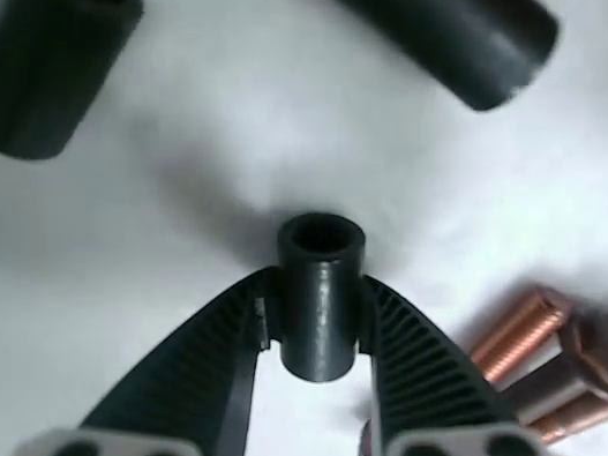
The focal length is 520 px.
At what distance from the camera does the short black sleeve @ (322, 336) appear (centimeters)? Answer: about 11.9 centimeters
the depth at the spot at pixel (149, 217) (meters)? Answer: about 0.124 meters
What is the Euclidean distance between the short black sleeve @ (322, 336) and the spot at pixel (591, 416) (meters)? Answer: about 0.075 meters
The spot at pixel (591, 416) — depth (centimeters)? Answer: about 13.2 centimeters
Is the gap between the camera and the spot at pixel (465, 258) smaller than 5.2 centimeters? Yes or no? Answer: no
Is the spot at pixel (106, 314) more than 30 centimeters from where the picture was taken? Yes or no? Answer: no
